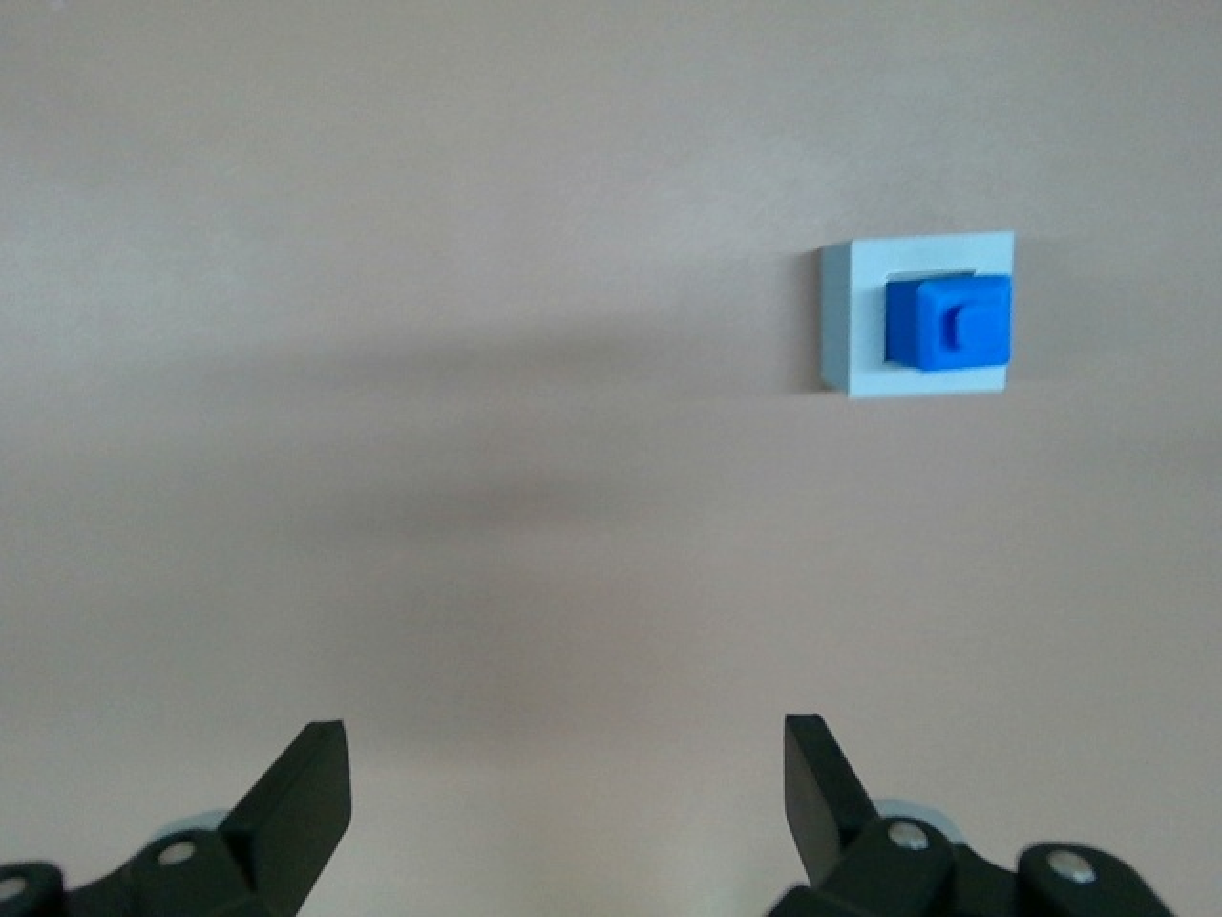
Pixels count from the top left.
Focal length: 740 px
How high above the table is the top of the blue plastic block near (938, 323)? 0.132 metres
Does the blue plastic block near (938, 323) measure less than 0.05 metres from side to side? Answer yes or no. no
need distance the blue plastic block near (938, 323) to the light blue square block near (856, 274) 0.066 metres
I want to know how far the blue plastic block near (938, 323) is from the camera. 0.375 metres
